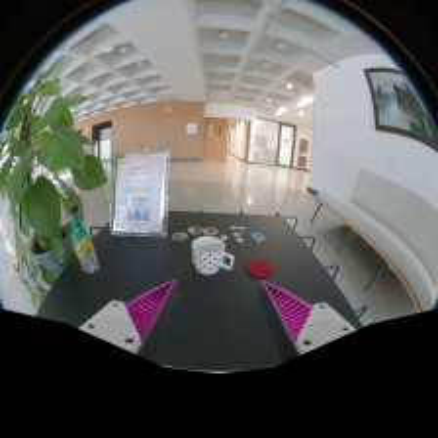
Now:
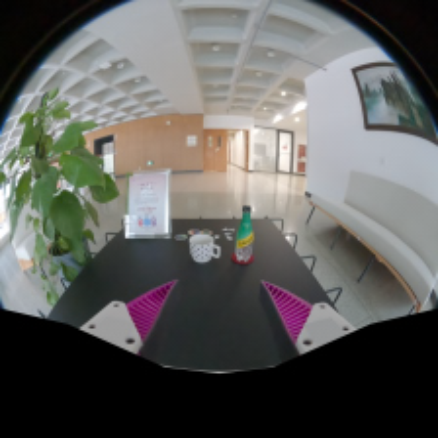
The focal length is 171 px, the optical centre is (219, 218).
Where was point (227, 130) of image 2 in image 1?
[229, 119]
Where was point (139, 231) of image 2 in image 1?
[128, 227]
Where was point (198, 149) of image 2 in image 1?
[198, 138]
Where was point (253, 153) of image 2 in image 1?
[253, 145]
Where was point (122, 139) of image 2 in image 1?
[120, 125]
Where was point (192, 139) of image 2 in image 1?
[192, 128]
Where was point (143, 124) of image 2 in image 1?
[143, 110]
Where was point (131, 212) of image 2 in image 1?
[119, 202]
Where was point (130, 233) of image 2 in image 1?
[117, 229]
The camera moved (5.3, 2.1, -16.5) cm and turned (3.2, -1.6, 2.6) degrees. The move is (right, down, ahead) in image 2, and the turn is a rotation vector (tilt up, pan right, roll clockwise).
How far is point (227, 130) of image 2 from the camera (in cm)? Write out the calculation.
Same point in image 1: (229, 119)
Lens distortion: too large to triangulate
Depth by eye ≈ 717.6 cm
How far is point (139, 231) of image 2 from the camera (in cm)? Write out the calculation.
Same point in image 1: (128, 227)
Lens distortion: too large to triangulate
Depth by eye ≈ 78.0 cm
